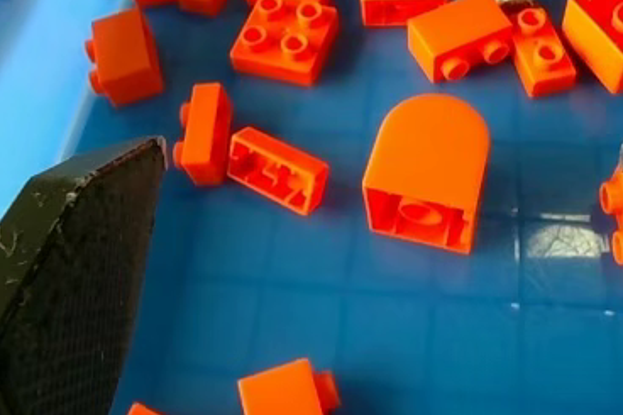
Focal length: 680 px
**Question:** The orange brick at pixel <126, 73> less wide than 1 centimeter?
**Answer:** Nope

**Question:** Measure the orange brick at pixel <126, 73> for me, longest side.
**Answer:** Approximately 3.1 centimeters

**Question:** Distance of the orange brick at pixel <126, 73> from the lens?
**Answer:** Approximately 22.4 centimeters

